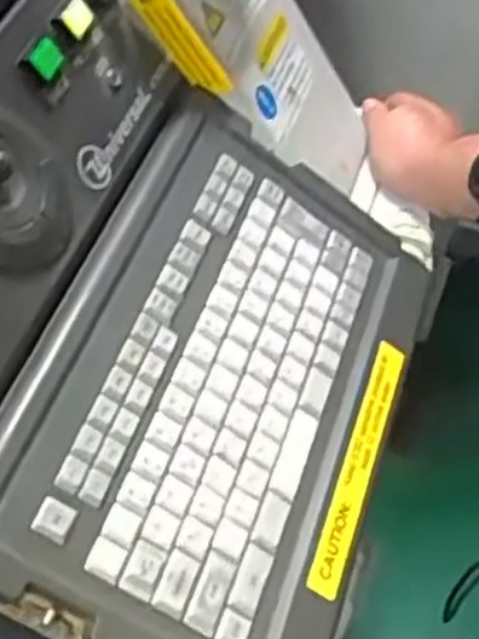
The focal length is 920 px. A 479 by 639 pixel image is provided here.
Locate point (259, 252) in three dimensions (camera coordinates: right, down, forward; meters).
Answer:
(0.012, -0.040, 0.567)

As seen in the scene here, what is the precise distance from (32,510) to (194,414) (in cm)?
10.5

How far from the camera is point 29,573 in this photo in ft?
1.357

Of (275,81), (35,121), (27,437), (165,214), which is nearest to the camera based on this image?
(27,437)

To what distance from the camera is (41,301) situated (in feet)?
1.550

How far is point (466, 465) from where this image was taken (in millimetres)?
1678

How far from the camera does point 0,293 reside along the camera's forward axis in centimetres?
45.6

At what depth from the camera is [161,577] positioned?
17.54 inches

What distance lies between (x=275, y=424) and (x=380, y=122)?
0.326 meters

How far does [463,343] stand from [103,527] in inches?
50.19

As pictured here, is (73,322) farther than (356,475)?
No

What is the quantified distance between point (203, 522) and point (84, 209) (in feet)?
0.593

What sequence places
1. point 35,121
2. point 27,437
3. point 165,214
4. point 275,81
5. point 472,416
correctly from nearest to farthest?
1. point 27,437
2. point 35,121
3. point 165,214
4. point 275,81
5. point 472,416

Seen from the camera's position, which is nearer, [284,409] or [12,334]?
[12,334]

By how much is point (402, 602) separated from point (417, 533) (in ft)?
0.460

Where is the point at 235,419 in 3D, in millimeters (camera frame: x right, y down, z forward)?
(-2, 56, 507)

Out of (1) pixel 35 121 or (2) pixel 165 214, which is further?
(2) pixel 165 214

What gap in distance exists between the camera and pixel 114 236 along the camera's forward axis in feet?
1.696

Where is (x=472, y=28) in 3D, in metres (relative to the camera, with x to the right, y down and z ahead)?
(0.244, -0.302, 0.977)

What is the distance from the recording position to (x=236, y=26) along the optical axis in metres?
0.654

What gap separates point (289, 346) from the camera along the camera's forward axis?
1.809 ft

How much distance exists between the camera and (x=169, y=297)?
520mm

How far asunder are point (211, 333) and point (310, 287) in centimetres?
8.5
